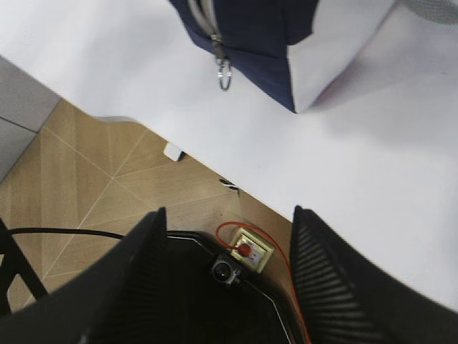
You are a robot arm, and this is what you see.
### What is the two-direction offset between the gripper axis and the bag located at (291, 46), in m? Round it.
0.05 m to the right, then 0.04 m up.

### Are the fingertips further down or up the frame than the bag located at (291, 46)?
Down.

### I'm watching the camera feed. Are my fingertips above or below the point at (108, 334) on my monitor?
Above.

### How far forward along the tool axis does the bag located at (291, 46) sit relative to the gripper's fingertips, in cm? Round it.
15 cm.

